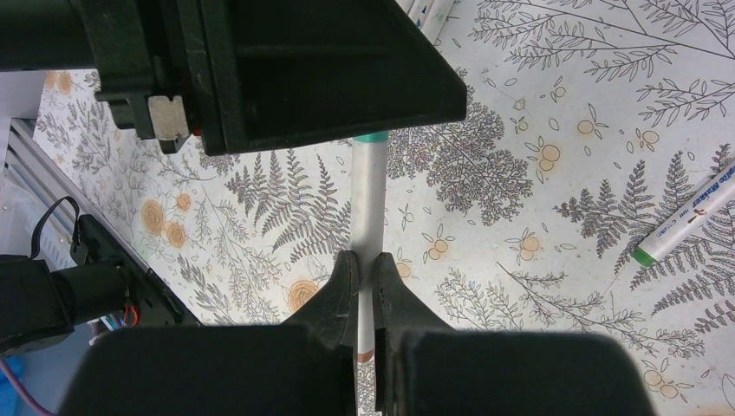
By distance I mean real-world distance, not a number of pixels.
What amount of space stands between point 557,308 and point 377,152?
0.19 metres

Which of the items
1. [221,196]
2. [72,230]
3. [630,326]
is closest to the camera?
[630,326]

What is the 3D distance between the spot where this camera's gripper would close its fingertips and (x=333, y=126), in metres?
0.06

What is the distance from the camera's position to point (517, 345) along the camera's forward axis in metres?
0.03

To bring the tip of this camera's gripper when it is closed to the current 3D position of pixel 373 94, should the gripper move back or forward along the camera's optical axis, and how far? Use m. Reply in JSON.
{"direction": "back", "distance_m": 0.032}

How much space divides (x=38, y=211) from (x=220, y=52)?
2.003ft

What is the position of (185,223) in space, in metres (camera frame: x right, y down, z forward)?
(-0.194, 0.011, 0.391)

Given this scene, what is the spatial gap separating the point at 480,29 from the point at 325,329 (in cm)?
23.9

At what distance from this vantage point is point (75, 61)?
9.2 centimetres

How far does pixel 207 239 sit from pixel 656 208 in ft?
1.22

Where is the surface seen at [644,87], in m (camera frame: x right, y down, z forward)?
(0.156, -0.072, 0.212)

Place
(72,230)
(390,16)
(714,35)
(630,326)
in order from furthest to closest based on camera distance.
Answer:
(72,230), (630,326), (714,35), (390,16)

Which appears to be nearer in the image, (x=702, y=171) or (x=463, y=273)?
(x=702, y=171)

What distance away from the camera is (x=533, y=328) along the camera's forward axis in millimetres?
253

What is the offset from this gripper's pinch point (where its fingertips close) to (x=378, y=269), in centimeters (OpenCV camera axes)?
(0.3, 0.0, -3.2)

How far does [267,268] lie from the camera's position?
34.8 centimetres

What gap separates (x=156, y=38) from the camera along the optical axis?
80mm

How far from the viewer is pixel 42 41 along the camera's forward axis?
0.279 ft

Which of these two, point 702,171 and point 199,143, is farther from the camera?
point 199,143

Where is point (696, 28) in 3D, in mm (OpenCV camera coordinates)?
(175, -99, 199)

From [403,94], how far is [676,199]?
0.19 m

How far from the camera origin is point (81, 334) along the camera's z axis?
50.4 centimetres

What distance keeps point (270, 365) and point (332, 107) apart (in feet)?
0.30

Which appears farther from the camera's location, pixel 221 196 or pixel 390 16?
pixel 221 196

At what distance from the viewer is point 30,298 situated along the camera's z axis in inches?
13.53

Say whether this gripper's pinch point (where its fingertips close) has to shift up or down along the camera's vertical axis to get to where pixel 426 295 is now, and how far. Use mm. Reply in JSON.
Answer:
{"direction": "down", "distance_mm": 45}

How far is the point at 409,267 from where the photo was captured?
28.7 centimetres
